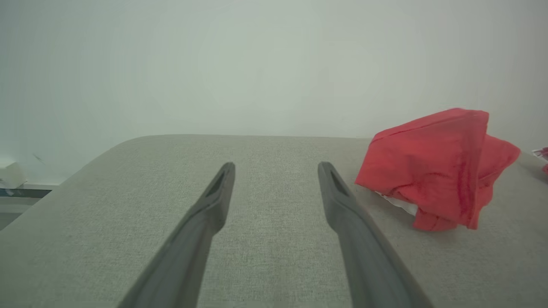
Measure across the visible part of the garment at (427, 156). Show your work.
True span: about 15.9 cm
Opposite edges: (383, 131), (492, 193)
Apparent span = sqrt((492 - 383)^2 + (193 - 131)^2) = 125 px
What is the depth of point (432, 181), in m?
0.218
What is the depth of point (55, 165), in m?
0.695
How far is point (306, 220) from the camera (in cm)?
25.3
